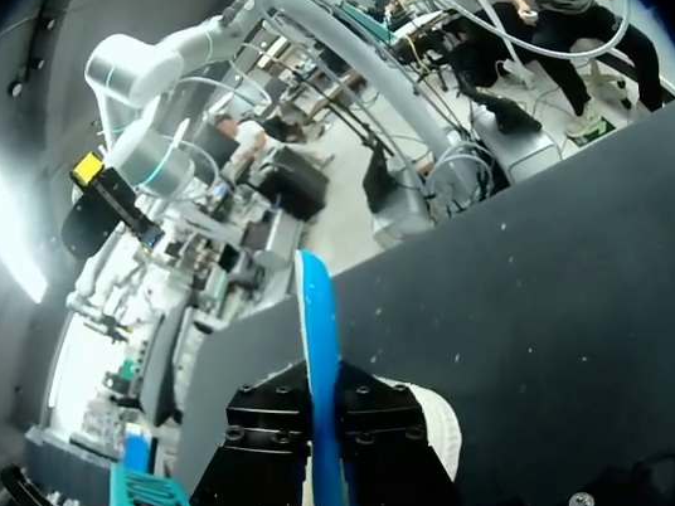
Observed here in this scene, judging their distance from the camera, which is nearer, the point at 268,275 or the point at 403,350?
the point at 403,350

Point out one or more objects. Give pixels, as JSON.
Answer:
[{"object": "white shoe", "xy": [435, 423]}, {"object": "thin blue strip", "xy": [317, 339]}]

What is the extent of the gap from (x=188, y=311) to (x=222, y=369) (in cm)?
85.7

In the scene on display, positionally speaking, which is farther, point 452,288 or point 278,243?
point 278,243

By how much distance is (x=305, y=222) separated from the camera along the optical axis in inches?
88.66

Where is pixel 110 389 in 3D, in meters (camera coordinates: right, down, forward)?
(-3.793, 2.237, 2.767)

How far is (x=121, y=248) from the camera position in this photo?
1476 mm

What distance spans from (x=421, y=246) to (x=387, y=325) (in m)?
0.076

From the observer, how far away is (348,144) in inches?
99.40

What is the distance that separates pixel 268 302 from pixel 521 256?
1901 mm

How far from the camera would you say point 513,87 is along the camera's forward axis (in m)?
1.182

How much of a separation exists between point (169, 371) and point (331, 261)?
114.7cm

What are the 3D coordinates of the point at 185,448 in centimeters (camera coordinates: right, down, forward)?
(-31.4, 40.8, 37.6)

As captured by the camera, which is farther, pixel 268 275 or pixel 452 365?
pixel 268 275

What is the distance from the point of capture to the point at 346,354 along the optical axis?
0.742 ft

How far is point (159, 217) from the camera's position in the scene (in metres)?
1.501

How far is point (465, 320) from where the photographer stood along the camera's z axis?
162 millimetres

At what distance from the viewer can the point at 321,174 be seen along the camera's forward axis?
7.696 feet
